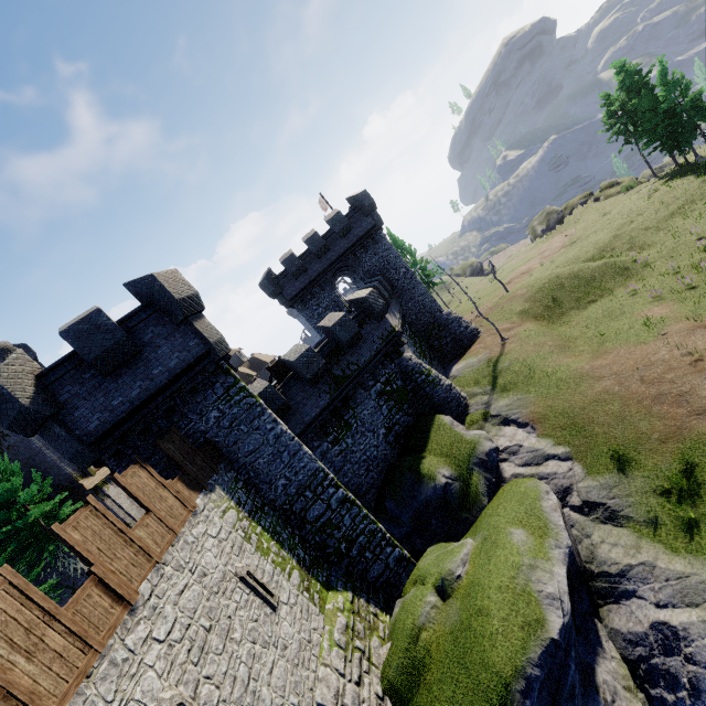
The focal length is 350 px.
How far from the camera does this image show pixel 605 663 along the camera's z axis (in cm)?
1022

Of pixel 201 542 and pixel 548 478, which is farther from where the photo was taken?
pixel 548 478

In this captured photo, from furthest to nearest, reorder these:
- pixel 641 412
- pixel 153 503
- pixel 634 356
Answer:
pixel 634 356 > pixel 641 412 > pixel 153 503

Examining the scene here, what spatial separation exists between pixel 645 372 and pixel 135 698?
20.0 metres

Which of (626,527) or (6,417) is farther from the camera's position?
(626,527)

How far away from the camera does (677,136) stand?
3538 cm

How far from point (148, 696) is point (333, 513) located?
853 cm

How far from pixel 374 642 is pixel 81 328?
45.9 ft

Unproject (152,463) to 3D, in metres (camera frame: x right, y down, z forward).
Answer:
(-6.82, 3.78, 12.02)

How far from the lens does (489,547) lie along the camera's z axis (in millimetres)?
12609

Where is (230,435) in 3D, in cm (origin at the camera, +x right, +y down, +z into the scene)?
(-459, 307, 1318)

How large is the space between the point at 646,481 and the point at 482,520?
20.2 feet

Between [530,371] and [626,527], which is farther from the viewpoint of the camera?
[530,371]

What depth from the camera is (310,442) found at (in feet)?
64.4

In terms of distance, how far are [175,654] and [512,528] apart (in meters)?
11.1

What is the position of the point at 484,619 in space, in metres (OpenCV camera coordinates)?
(3.66, 7.41, 9.81)

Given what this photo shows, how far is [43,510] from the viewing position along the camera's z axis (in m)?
24.2

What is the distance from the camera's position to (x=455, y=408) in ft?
73.5

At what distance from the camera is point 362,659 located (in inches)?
432

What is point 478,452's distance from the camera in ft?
58.0

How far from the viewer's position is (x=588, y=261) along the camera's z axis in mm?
31875

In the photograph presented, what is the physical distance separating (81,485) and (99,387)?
2515cm

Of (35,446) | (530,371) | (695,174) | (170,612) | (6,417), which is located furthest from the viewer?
(695,174)
